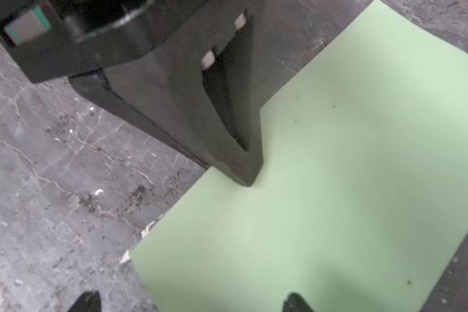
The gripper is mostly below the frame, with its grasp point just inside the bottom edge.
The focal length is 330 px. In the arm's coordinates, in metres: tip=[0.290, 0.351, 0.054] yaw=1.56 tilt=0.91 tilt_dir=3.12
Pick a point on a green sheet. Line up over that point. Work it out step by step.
Green sheet: pixel (397, 129)
Where the gripper would land: (187, 301)
Offset right in the picture ≈ 0.106 m
Offset up in the picture ≈ 0.070 m
Picture right, in the arm's axes = (cos(yaw), sin(yaw)) = (cos(1.56), sin(1.56)) = (0.011, 1.000)
Picture up, in the arm's axes = (-sin(yaw), cos(yaw)) = (-1.000, 0.011)
Move = offset right × picture right + offset up × picture up = 0.106 × (0.011, 1.000) + 0.070 × (-1.000, 0.011) = (-0.069, 0.107) m
Goal = tip + move = (0.290, 0.351) + (-0.069, 0.107) = (0.221, 0.458) m
Length of the move = √((-0.069)² + 0.107²) = 0.127 m
Lined up already (within 0.02 m)? 0.127 ≥ 0.02, so no
